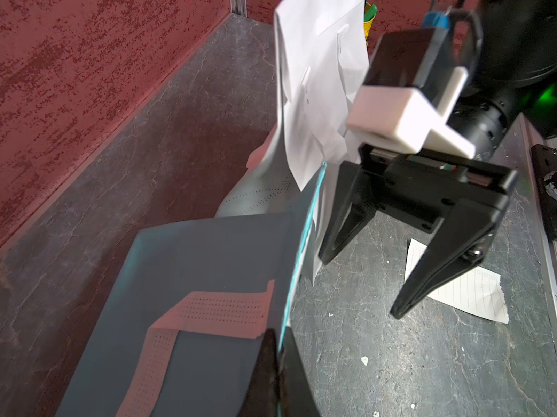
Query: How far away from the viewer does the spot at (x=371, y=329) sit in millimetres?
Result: 298
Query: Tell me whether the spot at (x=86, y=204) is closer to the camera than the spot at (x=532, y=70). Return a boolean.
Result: false
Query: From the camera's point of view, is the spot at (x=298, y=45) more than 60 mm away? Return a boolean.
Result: true
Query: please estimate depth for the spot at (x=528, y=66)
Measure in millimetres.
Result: 144
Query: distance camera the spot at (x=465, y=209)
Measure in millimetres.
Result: 139
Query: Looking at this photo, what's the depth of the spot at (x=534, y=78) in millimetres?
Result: 150
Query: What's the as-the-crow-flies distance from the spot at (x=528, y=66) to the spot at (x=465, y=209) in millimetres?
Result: 93
